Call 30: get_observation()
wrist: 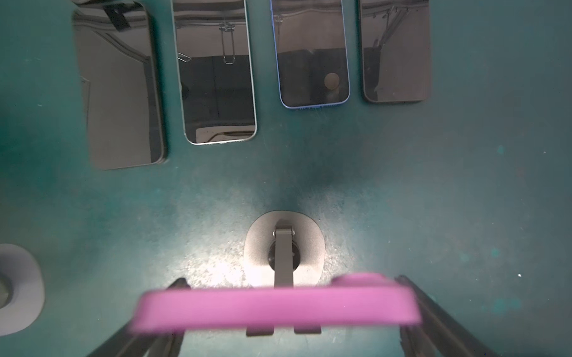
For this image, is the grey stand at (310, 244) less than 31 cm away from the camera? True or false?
true

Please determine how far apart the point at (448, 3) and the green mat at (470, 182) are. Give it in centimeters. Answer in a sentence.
Measured in 3D, the distance from the point at (448, 3) to the green mat at (470, 182) is 17.9 cm.

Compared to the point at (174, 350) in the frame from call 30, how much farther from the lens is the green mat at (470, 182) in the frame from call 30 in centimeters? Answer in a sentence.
Taking the point at (174, 350) in the frame from call 30 as the reference, the green mat at (470, 182) in the frame from call 30 is farther away by 13.6 cm.

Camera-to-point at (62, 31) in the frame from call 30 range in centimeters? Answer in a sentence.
The point at (62, 31) in the frame from call 30 appears at a camera distance of 21.2 cm.

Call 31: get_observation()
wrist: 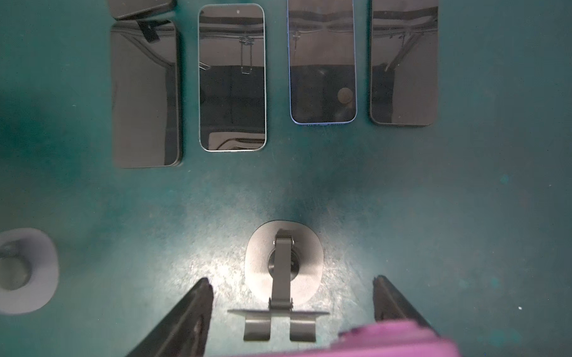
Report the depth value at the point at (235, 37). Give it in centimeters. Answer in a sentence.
The camera's distance to the point at (235, 37) comes out to 22.8 cm.

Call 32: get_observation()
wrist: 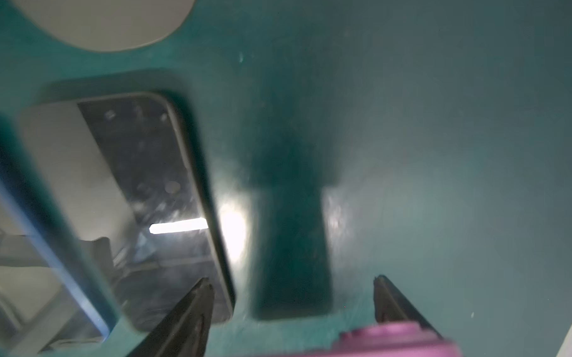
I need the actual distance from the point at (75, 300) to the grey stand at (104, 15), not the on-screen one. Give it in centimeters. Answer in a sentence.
The Euclidean distance from the point at (75, 300) to the grey stand at (104, 15) measures 16.0 cm.

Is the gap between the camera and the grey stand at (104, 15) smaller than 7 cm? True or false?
false

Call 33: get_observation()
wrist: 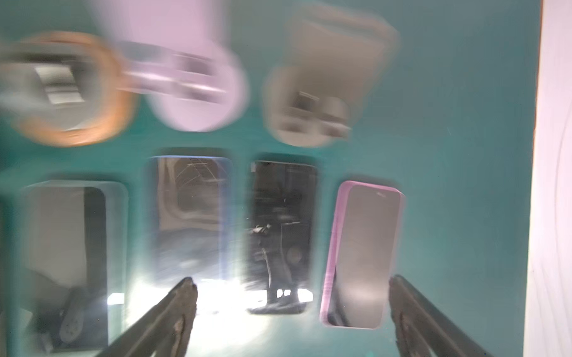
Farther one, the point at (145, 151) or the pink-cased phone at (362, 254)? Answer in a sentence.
Checking the point at (145, 151) against the pink-cased phone at (362, 254), the farther from the camera turns out to be the pink-cased phone at (362, 254).

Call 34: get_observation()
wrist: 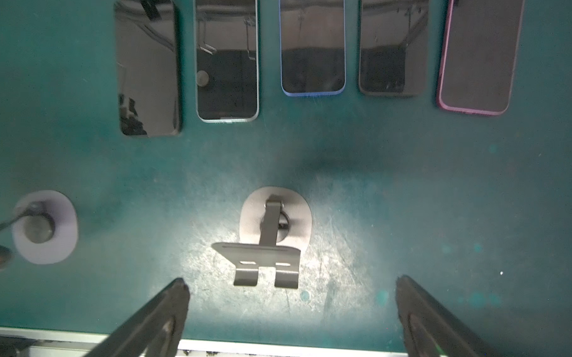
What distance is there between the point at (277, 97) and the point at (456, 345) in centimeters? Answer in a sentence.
The distance from the point at (277, 97) to the point at (456, 345) is 23.1 cm.

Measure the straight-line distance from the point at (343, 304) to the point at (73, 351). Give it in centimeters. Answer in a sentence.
The point at (73, 351) lies at a distance from the point at (343, 304) of about 33.2 cm.

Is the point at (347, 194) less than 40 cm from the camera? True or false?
true

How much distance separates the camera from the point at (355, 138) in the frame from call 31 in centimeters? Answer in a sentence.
Relative to the camera, the point at (355, 138) in the frame from call 31 sits at a depth of 22.7 cm.

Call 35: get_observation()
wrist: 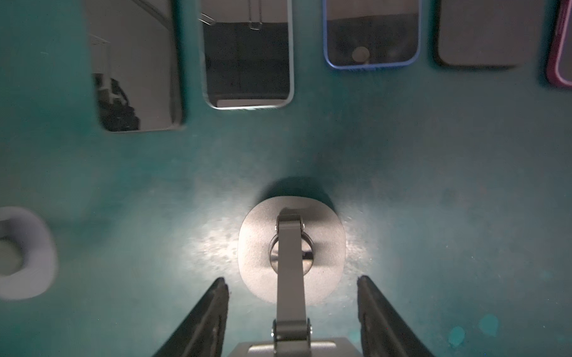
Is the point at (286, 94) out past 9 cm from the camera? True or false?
true

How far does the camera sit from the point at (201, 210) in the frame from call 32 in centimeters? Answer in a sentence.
Looking through the camera, the point at (201, 210) in the frame from call 32 is about 12.4 cm away.

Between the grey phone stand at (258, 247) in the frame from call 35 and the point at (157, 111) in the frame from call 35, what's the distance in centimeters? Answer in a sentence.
The distance separating the grey phone stand at (258, 247) in the frame from call 35 and the point at (157, 111) in the frame from call 35 is roughly 13.6 cm.

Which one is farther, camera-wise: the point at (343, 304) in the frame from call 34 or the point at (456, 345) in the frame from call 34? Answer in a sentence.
When the point at (343, 304) in the frame from call 34 and the point at (456, 345) in the frame from call 34 are compared by camera distance, the farther is the point at (343, 304) in the frame from call 34.

